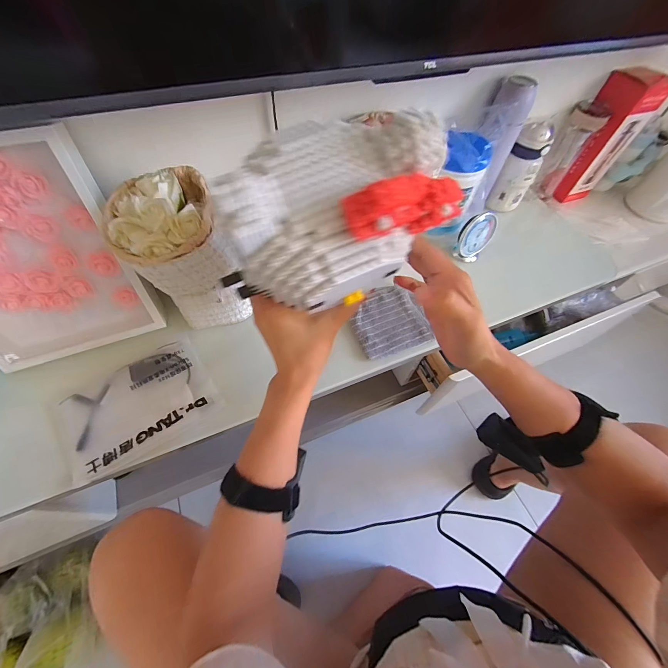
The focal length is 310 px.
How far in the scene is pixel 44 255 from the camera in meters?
0.391

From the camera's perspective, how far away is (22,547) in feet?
2.052

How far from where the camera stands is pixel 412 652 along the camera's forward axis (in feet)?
0.820

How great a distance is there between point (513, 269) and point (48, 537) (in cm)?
128.4

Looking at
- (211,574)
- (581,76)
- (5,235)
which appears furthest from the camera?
(581,76)

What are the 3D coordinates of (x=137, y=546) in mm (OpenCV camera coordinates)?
(-207, 224, 323)

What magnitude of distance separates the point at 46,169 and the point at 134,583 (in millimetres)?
459

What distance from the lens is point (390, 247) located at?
0.220m

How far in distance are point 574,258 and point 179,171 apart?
2.736 feet

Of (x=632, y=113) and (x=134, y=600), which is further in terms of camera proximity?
(x=632, y=113)

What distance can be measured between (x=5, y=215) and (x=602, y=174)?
1.125 m

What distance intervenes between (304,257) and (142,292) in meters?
0.356

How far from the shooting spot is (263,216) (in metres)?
0.183

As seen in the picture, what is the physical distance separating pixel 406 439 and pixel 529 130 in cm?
76.5

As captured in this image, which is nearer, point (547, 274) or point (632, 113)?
point (632, 113)

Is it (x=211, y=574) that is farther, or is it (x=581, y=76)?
(x=581, y=76)

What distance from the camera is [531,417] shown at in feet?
0.939

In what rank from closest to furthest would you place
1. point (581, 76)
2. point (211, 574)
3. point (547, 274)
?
point (211, 574), point (581, 76), point (547, 274)

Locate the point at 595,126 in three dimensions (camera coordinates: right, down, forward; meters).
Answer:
(0.547, -0.434, 0.641)

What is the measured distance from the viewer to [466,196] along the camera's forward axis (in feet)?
1.817

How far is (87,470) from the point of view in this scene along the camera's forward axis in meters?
0.383

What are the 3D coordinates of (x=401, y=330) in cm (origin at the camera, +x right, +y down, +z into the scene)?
(11.2, -0.5, 51.0)

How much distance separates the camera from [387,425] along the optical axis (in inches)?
35.00
